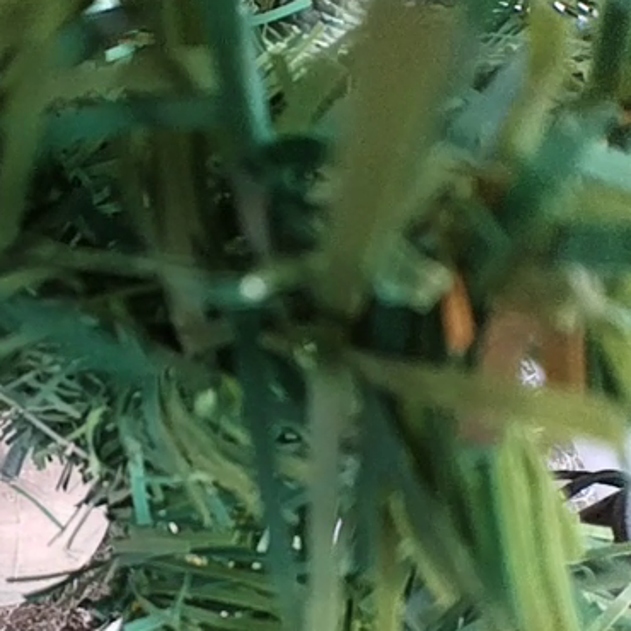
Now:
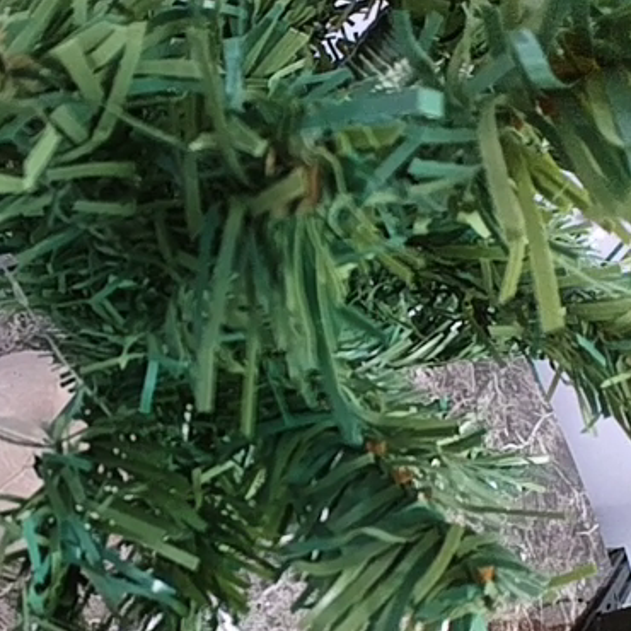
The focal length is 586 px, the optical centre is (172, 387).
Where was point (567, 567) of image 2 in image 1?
hidden
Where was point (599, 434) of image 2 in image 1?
hidden
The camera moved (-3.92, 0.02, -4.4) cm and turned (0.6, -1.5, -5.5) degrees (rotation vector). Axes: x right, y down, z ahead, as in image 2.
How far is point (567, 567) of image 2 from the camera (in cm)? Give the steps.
Same point in image 1: hidden, so can't triangulate
Depth ~ 54.2 cm
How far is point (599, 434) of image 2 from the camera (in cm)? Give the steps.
Same point in image 1: hidden, so can't triangulate
Depth ~ 67.5 cm
